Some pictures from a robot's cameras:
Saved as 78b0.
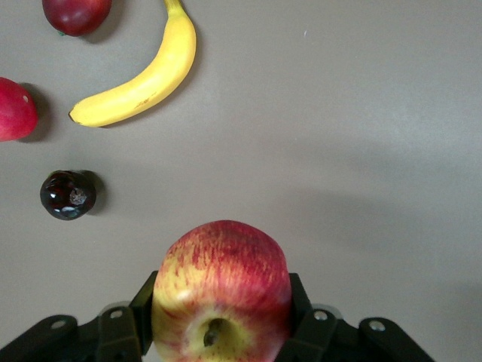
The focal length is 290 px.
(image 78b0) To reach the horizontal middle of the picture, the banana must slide right.
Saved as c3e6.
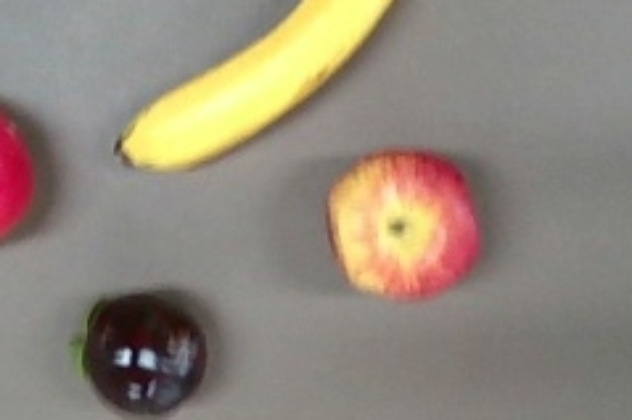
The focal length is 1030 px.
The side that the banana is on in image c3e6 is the left.
